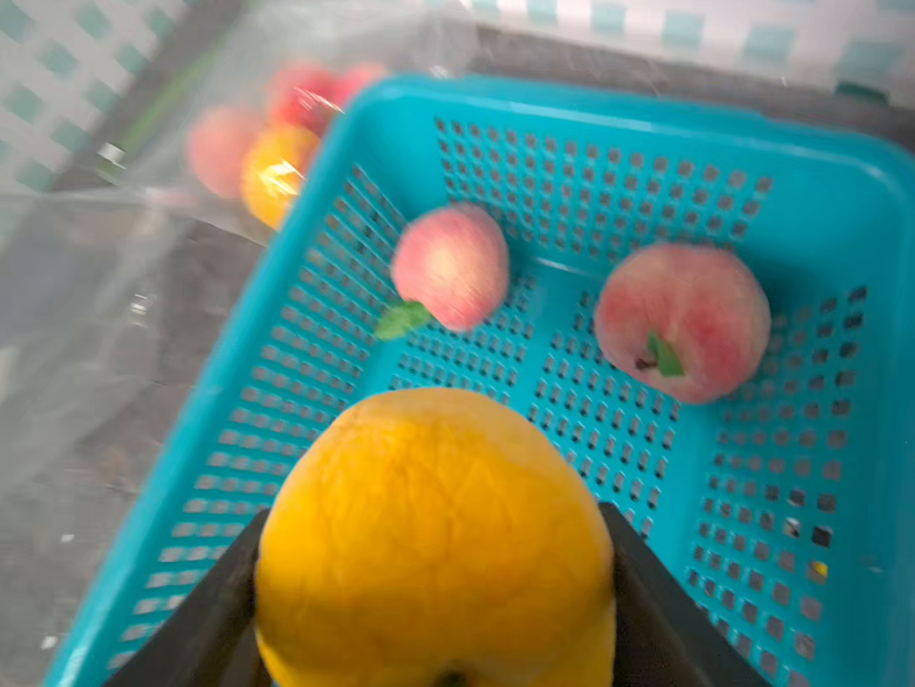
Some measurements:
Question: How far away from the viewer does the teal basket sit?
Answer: Looking through the camera, the teal basket is about 7.1 in away.

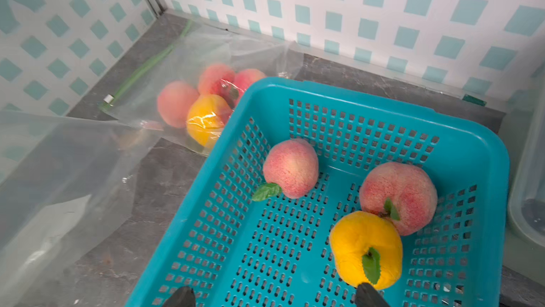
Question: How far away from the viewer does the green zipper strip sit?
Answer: Looking through the camera, the green zipper strip is about 19.7 in away.

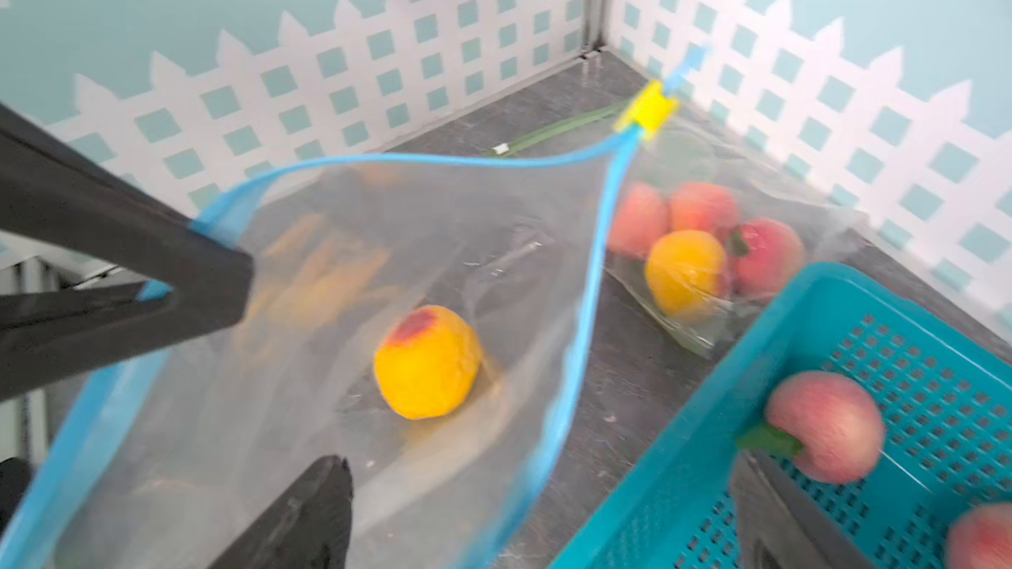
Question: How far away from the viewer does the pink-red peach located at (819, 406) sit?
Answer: Looking through the camera, the pink-red peach located at (819, 406) is about 13.5 in away.

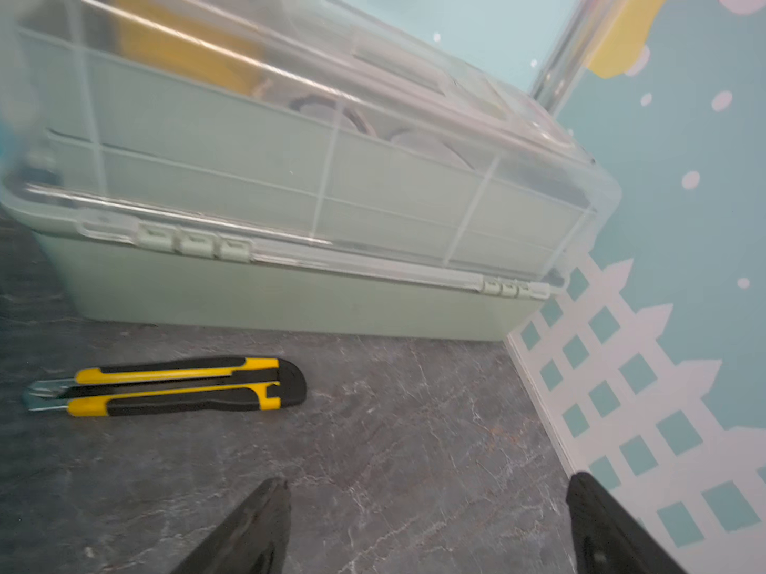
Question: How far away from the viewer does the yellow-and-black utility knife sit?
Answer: Looking through the camera, the yellow-and-black utility knife is about 10.4 in away.

